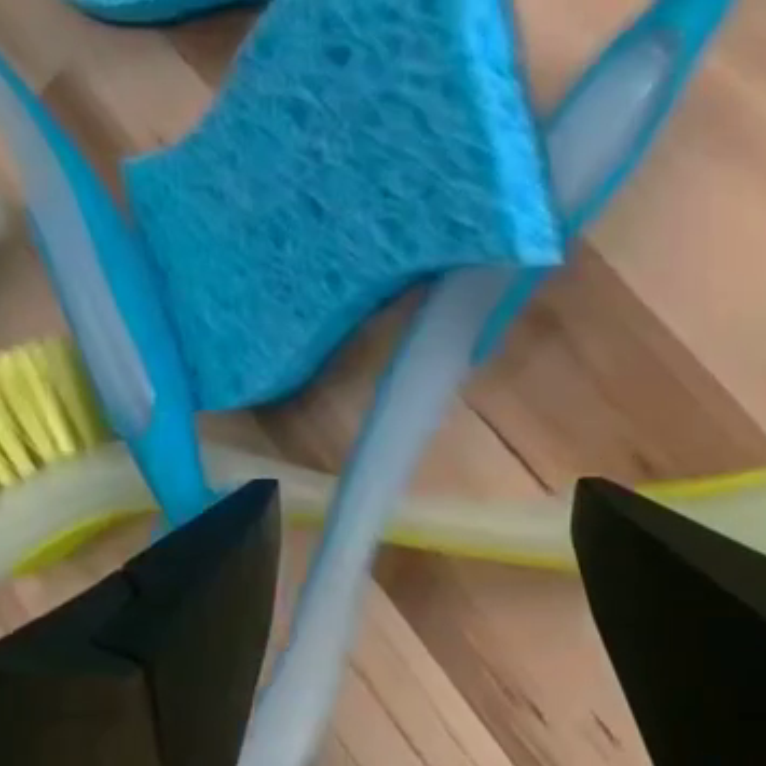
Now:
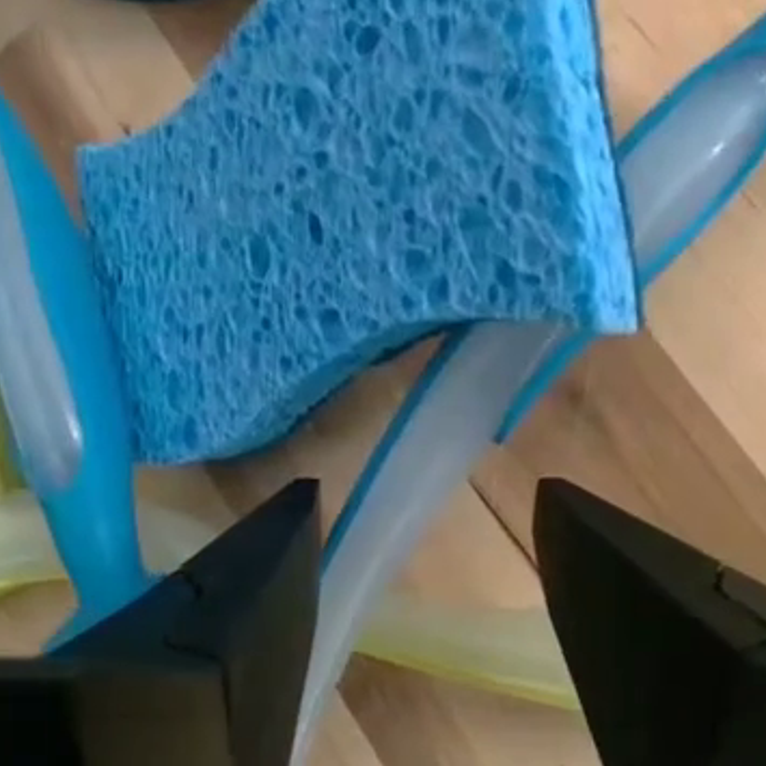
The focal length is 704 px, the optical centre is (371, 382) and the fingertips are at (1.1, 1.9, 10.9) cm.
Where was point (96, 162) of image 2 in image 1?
[138, 172]
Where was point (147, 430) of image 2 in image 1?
[204, 385]
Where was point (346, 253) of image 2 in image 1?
[340, 226]
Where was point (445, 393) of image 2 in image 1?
[431, 329]
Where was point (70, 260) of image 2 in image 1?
[129, 255]
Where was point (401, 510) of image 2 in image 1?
[406, 429]
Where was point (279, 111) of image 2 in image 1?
[280, 118]
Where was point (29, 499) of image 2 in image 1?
[119, 447]
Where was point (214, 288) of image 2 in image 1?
[245, 265]
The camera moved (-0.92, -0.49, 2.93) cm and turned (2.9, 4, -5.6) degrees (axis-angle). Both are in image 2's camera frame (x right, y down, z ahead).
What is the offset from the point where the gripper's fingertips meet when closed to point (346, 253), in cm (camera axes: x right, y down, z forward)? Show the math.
Same point in image 1: (340, 226)
Lens distortion: small
With the camera's turn undone = (340, 226) rotated by (-2.9, -4, 5.6) degrees = (305, 258)
Disparity in x = 305 - 346 = -41 px
Pixels from centre = 305 - 371 = -66 px
Depth = (focal length * move right - pixels from centre * move ahead) / disparity = (704 * (-0.92) - (-66) * 2.93) / (-41) = (-647.68 - (-193.38)) / (-41) = -454.3 / (-41) = 11.1 cm
Right of the camera = (x - centre x) * depth / focal length = (346 - 371) * 11.1 / 704 = -0.4 cm
Down from the camera = (y - centre y) * depth / focal length = (253 - 382) * 11.1 / 704 = -2.0 cm
Offset = (right, down, depth) - fingertips = (-0.4, -2.0, 11.1) - (1.1, 1.9, 10.9) = (-1.5, -3.9, 0.2) cm
Between the fingers? no
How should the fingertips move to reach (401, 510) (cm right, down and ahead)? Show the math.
Same point in image 1: (406, 429)
Lens distortion: small
With the camera's turn undone = (406, 429) rotated by (-2.9, -4, 5.6) degrees = (350, 466)
Disparity in x = 350 - 401 = -51 px
Pixels from centre = 350 - 371 = -21 px
Depth = (focal length * move right - pixels from centre * move ahead) / disparity = (704 * (-0.92) - (-21) * 2.93) / (-51) = (-647.68 - (-61.53)) / (-51) = -586.15 / (-51) = 11.5 cm
Right of the camera = (x - centre x) * depth / focal length = (401 - 371) * 11.5 / 704 = 0.5 cm
Down from the camera = (y - centre y) * depth / focal length = (510 - 382) * 11.5 / 704 = 2.1 cm
Offset = (right, down, depth) - fingertips = (0.5, 2.1, 11.5) - (1.1, 1.9, 10.9) = (-0.6, 0.2, 0.6) cm
Between the fingers? yes
